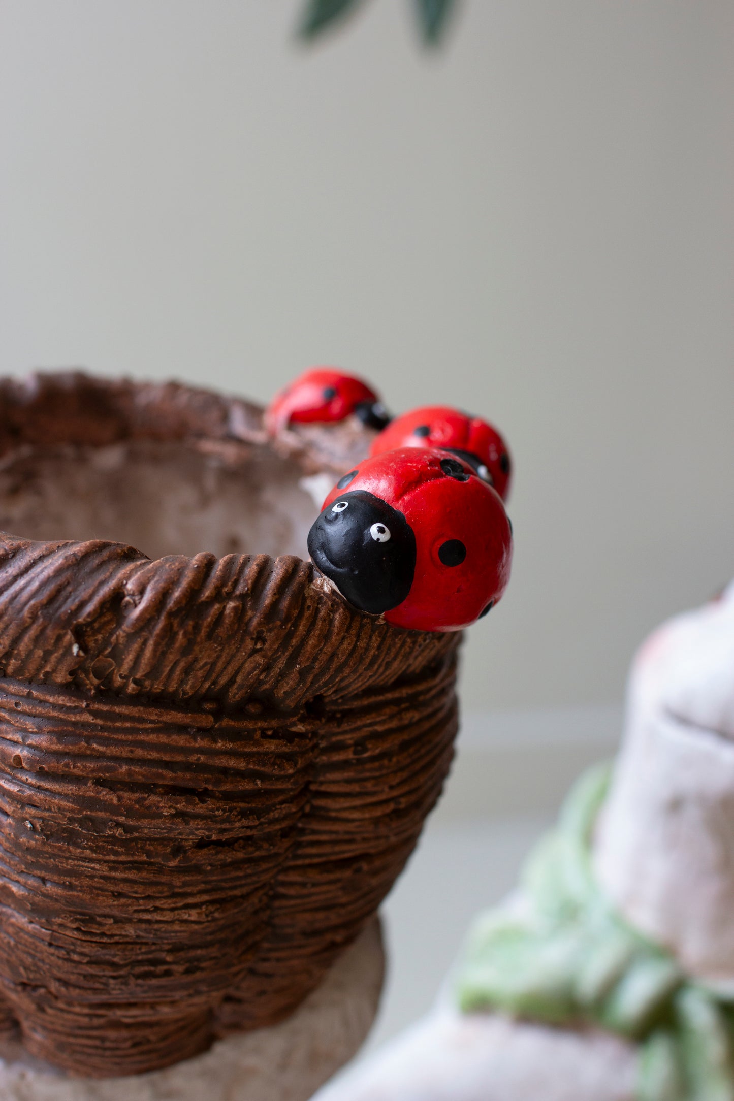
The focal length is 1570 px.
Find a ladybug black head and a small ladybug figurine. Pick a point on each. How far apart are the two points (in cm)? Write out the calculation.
Ladybug black head: at (364, 551), depth ≈ 21.7 cm
Small ladybug figurine: at (416, 540), depth ≈ 22.0 cm
Gap in the image plane ≈ 0.7 cm
Depth gap = 22.0 - 21.7 = 0.3 cm
Total distance = √(gap in the image plane² + depth gap²) = √(0.7² + 0.3²) = 0.8 cm
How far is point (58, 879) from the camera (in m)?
0.226
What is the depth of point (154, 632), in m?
0.211
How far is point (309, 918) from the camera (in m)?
0.256
